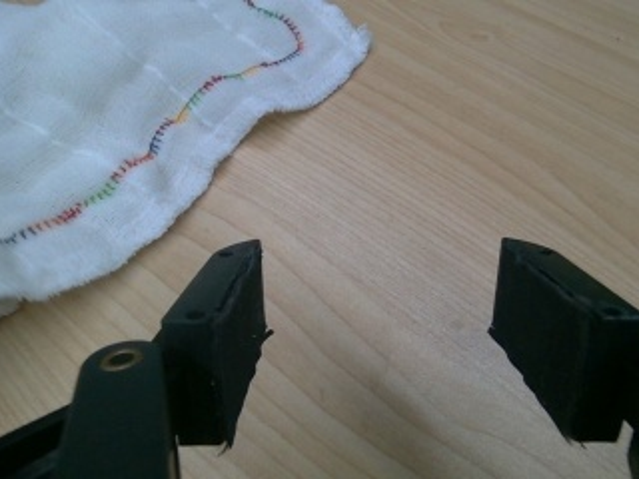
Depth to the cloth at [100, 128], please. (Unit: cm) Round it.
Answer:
19
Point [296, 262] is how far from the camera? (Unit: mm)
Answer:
165
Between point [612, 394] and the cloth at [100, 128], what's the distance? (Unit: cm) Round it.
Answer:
20
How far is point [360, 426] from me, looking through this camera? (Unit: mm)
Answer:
135
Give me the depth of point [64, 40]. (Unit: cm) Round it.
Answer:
18
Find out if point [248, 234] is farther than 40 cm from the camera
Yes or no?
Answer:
no
